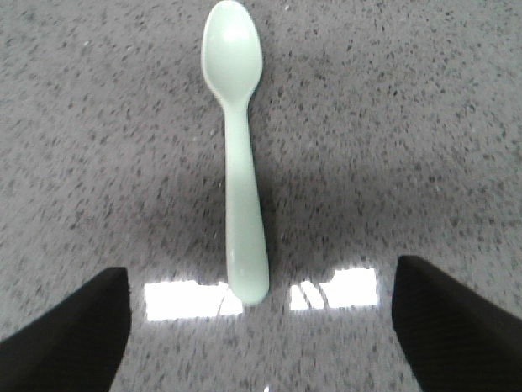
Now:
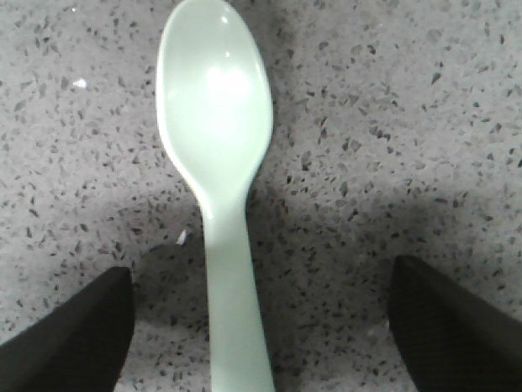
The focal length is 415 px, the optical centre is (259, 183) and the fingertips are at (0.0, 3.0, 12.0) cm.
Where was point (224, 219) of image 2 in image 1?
[236, 115]
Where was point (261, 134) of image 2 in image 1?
[256, 67]
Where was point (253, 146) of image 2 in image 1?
[252, 74]
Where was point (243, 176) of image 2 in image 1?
[247, 91]
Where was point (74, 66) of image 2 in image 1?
[156, 38]
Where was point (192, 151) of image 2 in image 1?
[219, 77]
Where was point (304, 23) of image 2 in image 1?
[280, 18]
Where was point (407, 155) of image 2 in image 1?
[334, 88]
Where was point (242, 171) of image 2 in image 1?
[246, 89]
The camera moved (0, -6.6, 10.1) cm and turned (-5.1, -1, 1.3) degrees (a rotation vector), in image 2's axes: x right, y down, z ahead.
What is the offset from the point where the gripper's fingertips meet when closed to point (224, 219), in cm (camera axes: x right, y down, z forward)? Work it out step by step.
Same point in image 1: (236, 115)
Lens distortion: small
Corrected for the turn = (236, 115) rotated by (5.1, 1, -1.3) degrees = (241, 77)
Disparity in y = 77 − 219 = -142 px
Pixels from centre = 77 − 183 = -106 px
Depth = (focal length × move down − pixels from centre × move ahead) ÷ disparity = (415 × (-6.6) − (-106) × 10.1) ÷ (-142) = (-2739 − (-1070.6)) ÷ (-142) = -1668.4 ÷ (-142) = 11.7 cm
Right of the camera = (x − centre x) × depth ÷ focal length = (224 − 259) × 11.7 ÷ 415 = -1.0 cm
Down from the camera = (y − centre y) × depth ÷ focal length = (219 − 183) × 11.7 ÷ 415 = 1.0 cm
Offset = (right, down, depth) − fingertips = (-1.0, 1.0, 11.7) − (0.0, 3.0, 12.0) = (-1.0, -2.0, -0.3) cm
Between the fingers? no
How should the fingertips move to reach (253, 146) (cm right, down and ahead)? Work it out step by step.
Same point in image 1: (252, 74)
Lens distortion: small
Corrected for the turn = (252, 74) rotated by (5.1, 1, -1.3) degrees = (256, 34)
Disparity in y = 34 − 146 = -112 px
Pixels from centre = 34 − 183 = -149 px
Depth = (focal length × move down − pixels from centre × move ahead) ÷ disparity = (415 × (-6.6) − (-149) × 10.1) ÷ (-112) = (-2739 − (-1504.9)) ÷ (-112) = -1234.1 ÷ (-112) = 11.0 cm
Right of the camera = (x − centre x) × depth ÷ focal length = (253 − 259) × 11.0 ÷ 415 = -0.2 cm
Down from the camera = (y − centre y) × depth ÷ focal length = (146 − 183) × 11.0 ÷ 415 = -1.0 cm
Offset = (right, down, depth) − fingertips = (-0.2, -1.0, 11.0) − (0.0, 3.0, 12.0) = (-0.2, -4.0, -1.0) cm
Between the fingers? no
